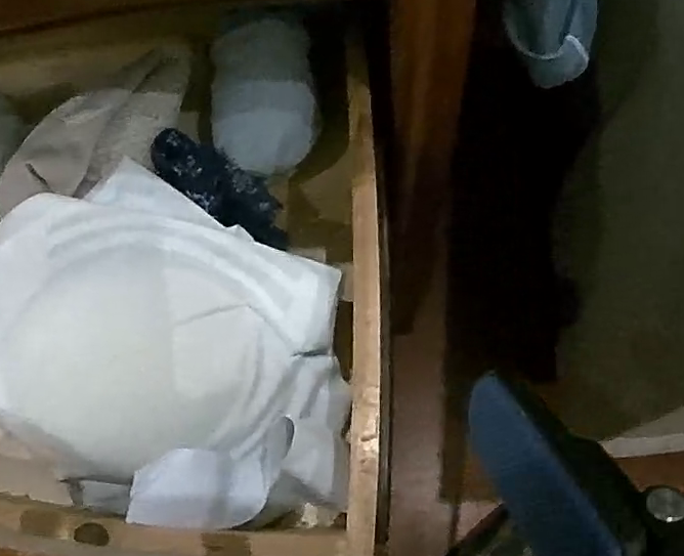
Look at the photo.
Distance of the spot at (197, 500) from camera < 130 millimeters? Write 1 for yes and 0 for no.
0
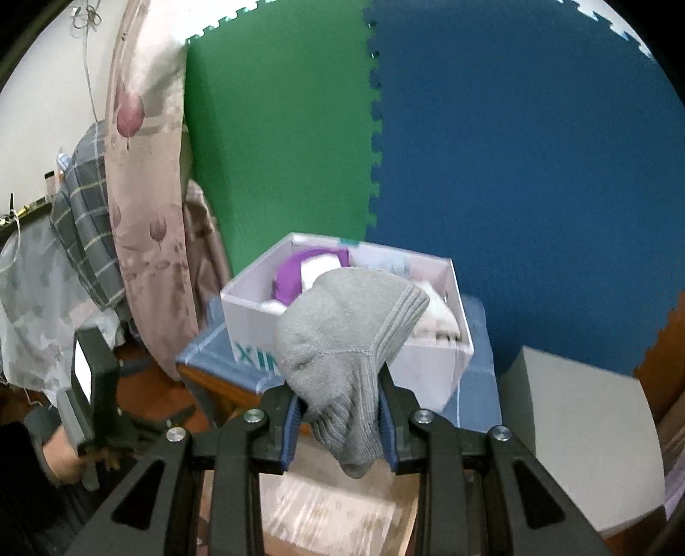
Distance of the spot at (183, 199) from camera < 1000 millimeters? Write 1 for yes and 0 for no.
1
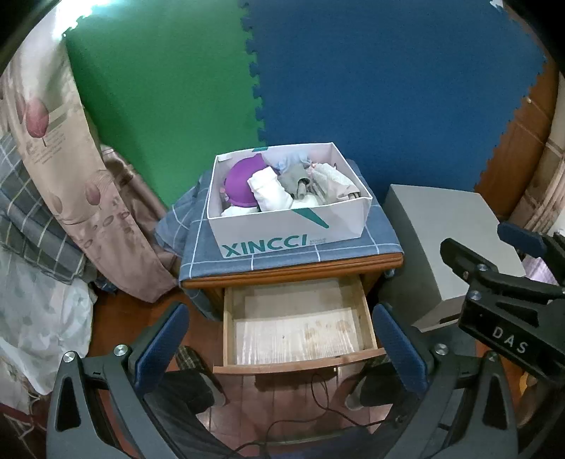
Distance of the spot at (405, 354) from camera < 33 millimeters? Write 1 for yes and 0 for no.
0
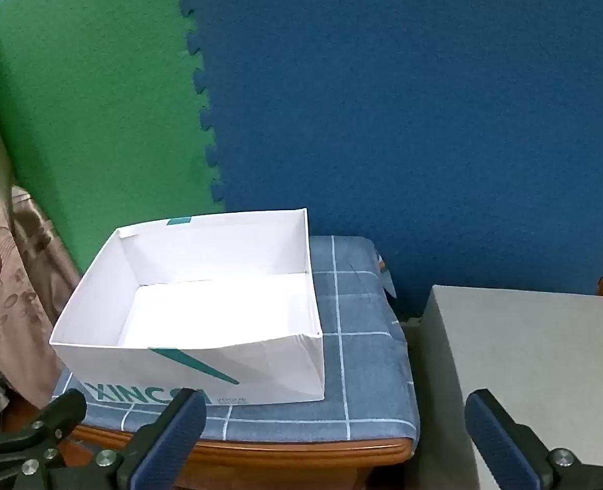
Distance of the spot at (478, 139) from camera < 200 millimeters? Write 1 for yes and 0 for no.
0
